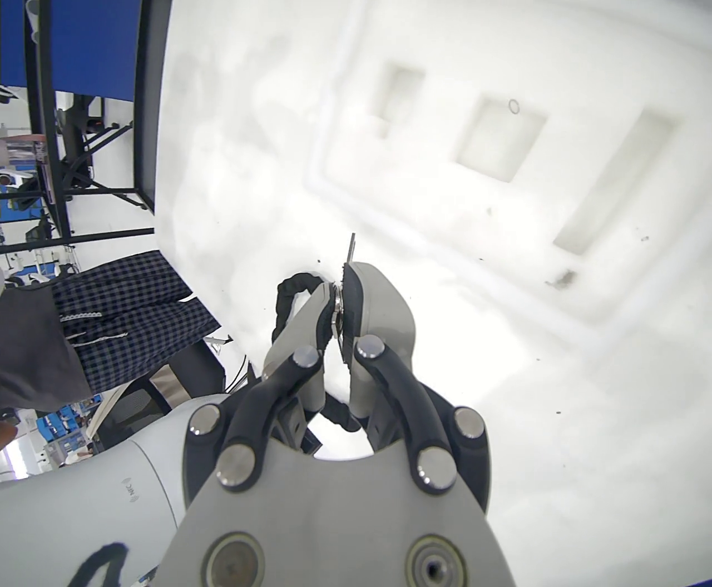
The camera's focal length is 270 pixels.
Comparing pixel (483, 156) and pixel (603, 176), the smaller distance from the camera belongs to pixel (603, 176).
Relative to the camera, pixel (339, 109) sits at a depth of 250 mm.
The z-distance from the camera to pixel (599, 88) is 150 mm.
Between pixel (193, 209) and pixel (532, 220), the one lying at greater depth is pixel (193, 209).
